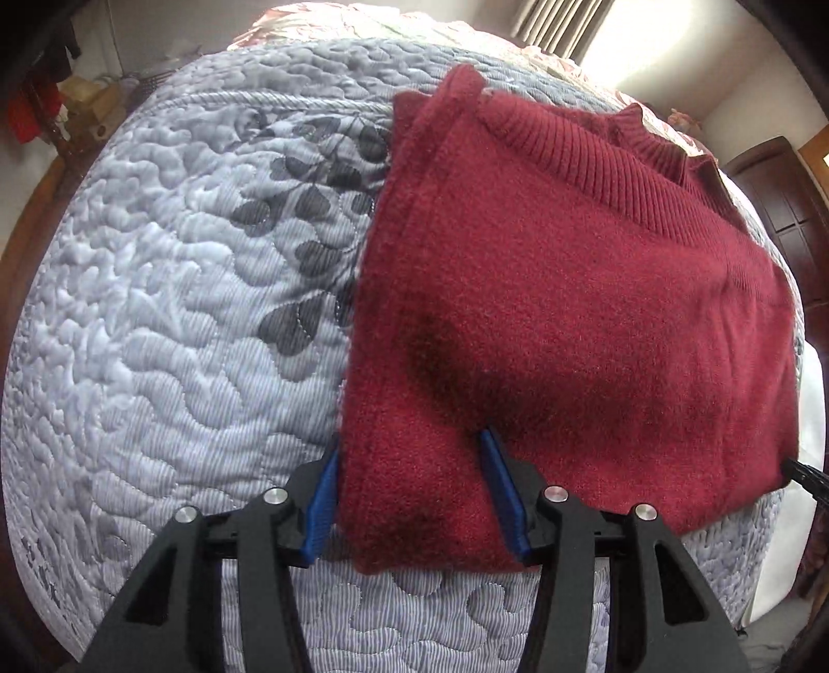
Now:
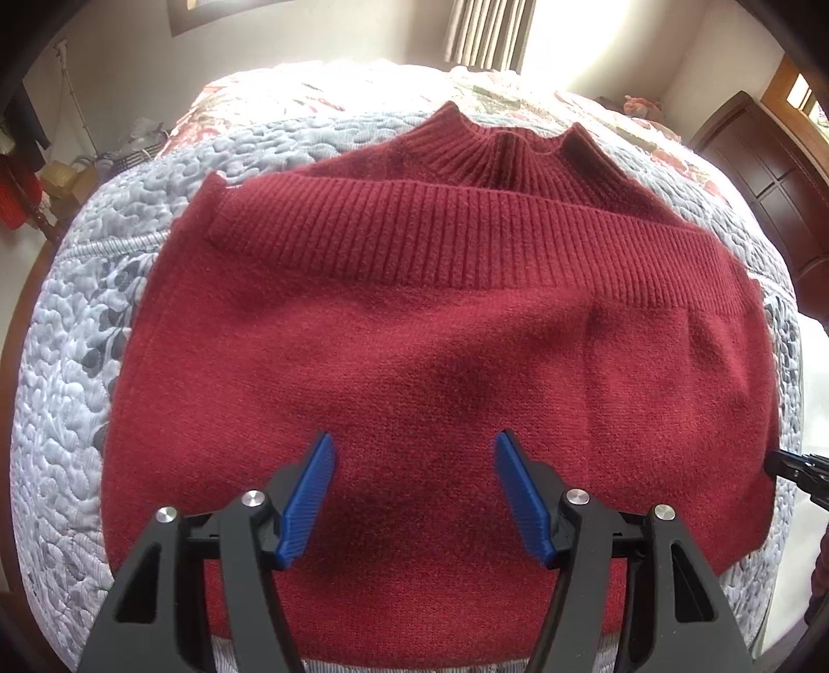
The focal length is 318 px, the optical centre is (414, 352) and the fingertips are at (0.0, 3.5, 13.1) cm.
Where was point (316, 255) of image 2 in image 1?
[588, 181]
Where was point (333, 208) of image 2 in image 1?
[590, 149]
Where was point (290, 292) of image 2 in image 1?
[573, 201]
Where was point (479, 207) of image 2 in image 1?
[670, 190]
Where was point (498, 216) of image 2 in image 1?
[680, 200]
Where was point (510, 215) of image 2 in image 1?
[684, 202]
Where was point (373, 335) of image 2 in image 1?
[638, 256]
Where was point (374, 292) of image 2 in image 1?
[630, 225]
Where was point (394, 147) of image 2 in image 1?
[609, 122]
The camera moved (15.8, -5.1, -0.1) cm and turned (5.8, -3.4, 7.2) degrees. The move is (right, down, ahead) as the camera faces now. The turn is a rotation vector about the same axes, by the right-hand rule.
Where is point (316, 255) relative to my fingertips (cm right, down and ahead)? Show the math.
Match in image 1: (588, 181)
Lens distortion: too large to triangulate
Estimated depth ~ 16.2 cm
Right of the camera ~ -5.4 cm
Down from the camera ~ -5.3 cm
From the fingertips = (right, down, depth) - fingertips = (-5.4, -5.3, 16.2) - (0.0, 3.5, 13.1) = (-5.4, -8.8, 3.1) cm
Between the fingers? no
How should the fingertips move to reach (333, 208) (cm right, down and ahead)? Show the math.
Match in image 1: (590, 149)
Lens distortion: too large to triangulate
Estimated depth ~ 16.8 cm
Right of the camera ~ -4.8 cm
Down from the camera ~ -8.4 cm
From the fingertips = (right, down, depth) - fingertips = (-4.8, -8.4, 16.8) - (0.0, 3.5, 13.1) = (-4.8, -11.9, 3.7) cm
Between the fingers? no
